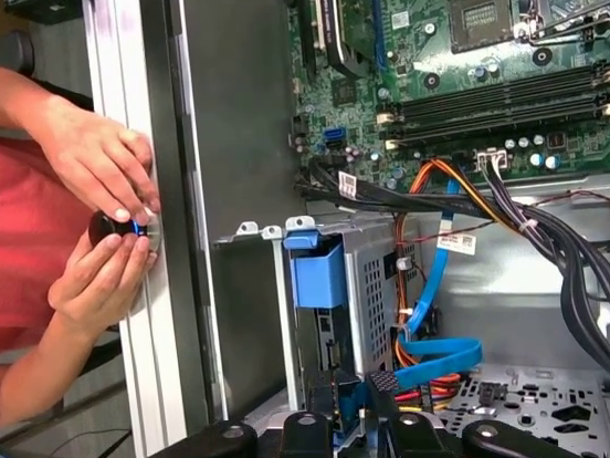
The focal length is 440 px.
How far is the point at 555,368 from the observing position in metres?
0.315

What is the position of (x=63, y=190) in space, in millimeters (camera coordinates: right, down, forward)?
(-379, -60, 698)

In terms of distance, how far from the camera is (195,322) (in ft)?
0.816

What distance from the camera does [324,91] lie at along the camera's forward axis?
370 mm

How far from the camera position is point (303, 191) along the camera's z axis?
33.9 centimetres

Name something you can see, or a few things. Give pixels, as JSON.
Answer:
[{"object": "orange-yellow power wires", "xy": [412, 189]}, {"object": "blue data cable", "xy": [434, 354]}]

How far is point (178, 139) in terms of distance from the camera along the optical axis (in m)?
0.245

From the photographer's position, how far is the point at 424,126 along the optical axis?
324 mm

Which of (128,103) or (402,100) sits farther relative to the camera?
(128,103)

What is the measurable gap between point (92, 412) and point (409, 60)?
147.7 cm

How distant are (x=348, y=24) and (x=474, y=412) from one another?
271 mm

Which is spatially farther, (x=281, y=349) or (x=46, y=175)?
(x=46, y=175)

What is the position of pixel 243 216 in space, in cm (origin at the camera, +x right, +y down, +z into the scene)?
(-4.0, -0.8, 29.1)

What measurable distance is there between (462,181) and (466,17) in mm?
129

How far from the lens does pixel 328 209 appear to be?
15.27 inches

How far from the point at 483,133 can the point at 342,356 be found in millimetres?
184

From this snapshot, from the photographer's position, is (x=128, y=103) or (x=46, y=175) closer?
(x=128, y=103)

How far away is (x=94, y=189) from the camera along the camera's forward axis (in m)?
0.462
